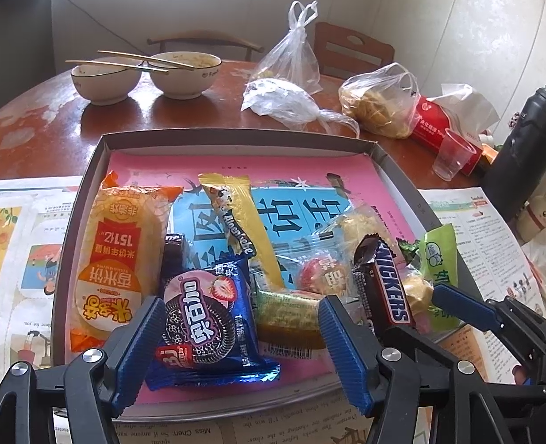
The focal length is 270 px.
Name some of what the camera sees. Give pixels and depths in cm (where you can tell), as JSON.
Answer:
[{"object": "orange rice-cracker pack", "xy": [117, 262], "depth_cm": 11.9}, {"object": "round red-brown table", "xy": [42, 134], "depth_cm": 25.2}, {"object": "yellow bar", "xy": [245, 228], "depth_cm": 16.4}, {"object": "blue Oreo pack", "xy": [205, 320], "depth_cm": 12.3}, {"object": "black thermos", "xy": [528, 138]}, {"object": "shallow grey tray", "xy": [81, 200], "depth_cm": 15.7}]

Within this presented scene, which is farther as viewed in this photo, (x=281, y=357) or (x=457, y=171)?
(x=457, y=171)

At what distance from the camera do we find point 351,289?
0.158m

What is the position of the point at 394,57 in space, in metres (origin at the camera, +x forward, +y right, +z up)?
(1.042, 0.598, 0.778)

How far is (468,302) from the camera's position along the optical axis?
0.477 feet

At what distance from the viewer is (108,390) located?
0.183 feet

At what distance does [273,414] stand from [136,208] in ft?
0.456

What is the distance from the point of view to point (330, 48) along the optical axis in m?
1.030

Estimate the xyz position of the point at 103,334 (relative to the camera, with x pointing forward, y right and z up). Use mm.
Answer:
(107, -82, -56)

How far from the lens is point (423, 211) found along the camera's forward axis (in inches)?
9.86

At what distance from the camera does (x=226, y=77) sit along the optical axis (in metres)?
0.474

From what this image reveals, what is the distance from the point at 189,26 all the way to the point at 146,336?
1266 mm

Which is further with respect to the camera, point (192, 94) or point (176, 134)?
point (192, 94)

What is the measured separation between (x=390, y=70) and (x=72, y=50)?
1229 mm

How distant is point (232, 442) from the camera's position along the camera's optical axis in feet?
0.374

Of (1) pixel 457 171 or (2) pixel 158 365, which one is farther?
(1) pixel 457 171

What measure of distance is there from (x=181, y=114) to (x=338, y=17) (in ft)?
3.947

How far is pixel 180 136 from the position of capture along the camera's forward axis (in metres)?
0.236
